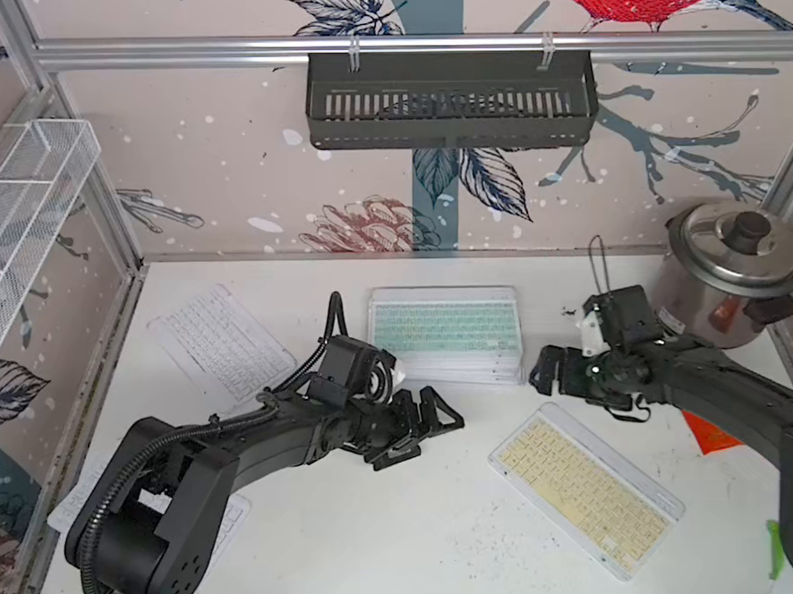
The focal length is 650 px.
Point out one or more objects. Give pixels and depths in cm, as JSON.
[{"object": "steel rice cooker", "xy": [733, 253], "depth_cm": 96.6}, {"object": "black hanging wire basket", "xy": [413, 108], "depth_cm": 106.7}]
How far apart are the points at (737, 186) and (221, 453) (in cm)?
103.9
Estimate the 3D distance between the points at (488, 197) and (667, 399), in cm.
60.6
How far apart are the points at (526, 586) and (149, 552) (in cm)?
54.2
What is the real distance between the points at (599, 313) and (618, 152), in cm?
43.6
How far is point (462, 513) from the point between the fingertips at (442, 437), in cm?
11.3
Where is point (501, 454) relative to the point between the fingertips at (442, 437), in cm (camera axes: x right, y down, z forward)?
9.1, 3.9, 6.2
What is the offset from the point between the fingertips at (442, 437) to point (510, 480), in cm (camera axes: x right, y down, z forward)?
10.1, 7.1, 3.8
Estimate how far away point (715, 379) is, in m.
0.624
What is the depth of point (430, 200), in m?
1.199
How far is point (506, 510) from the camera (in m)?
0.915
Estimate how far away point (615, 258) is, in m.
1.230
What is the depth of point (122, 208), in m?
1.194
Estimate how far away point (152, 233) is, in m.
1.240
